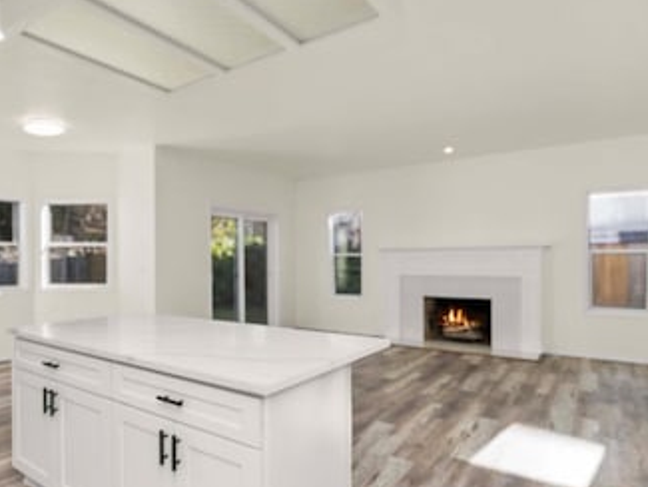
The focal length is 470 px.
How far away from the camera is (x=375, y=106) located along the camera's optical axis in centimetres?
440

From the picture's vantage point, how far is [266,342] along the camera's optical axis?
6.73 feet

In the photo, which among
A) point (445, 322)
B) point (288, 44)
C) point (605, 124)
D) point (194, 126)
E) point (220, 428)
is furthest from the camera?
point (445, 322)

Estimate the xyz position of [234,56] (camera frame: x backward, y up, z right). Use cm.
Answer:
(-311, 121, -62)

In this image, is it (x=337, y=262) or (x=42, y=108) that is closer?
(x=42, y=108)

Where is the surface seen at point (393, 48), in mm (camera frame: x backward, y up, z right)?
(-3272, 1212, 371)

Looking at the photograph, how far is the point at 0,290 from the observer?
4.84m

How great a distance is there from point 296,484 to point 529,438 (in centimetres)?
254

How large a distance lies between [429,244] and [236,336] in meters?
5.28

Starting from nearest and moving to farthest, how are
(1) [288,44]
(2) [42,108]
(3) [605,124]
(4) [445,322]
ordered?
1. (1) [288,44]
2. (2) [42,108]
3. (3) [605,124]
4. (4) [445,322]

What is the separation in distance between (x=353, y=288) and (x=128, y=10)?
5.78 metres

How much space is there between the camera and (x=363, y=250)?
24.8ft

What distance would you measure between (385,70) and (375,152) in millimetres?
2748

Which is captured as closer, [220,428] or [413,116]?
[220,428]

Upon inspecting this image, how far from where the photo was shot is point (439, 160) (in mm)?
7054

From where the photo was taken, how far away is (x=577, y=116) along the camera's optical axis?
537 cm

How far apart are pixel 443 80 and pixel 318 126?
1341 millimetres

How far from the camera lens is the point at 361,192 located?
7546 mm

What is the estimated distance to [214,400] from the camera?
153 centimetres

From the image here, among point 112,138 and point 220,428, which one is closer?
point 220,428

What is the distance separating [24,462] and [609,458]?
11.5 feet

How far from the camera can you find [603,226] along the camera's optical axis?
6.49 meters

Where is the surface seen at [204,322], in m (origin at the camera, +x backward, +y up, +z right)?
(-2.63, -0.46, -0.71)
